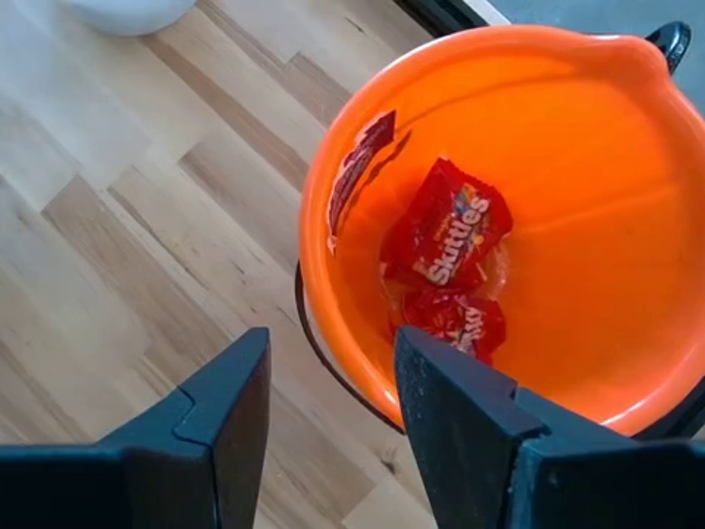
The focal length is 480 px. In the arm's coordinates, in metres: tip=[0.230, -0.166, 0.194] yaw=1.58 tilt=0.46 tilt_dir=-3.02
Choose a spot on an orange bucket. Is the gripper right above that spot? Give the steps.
Orange bucket: at (550, 191)
Spot straight below the gripper: (333, 332)
Error right in the image ≈ 0.121 m
Error up in the image ≈ 0.074 m
Image right, in the arm's axes = (cos(yaw), sin(yaw)) = (cos(1.58), sin(1.58)) = (-0.009, 1.000)
Image up, in the arm's axes = (-sin(yaw), cos(yaw)) = (-1.000, -0.009)
Move = error right · image right + error up · image up = 0.121 · (-0.009, 1.000) + 0.074 · (-1.000, -0.009) = (-0.075, 0.120) m
Goal = tip + move = (0.230, -0.166) + (-0.075, 0.120) = (0.155, -0.046) m
Distance to move = √((-0.075)² + 0.120²) = 0.142 m
Lined up (within 0.02 m)? 0.142 ≥ 0.02, so no
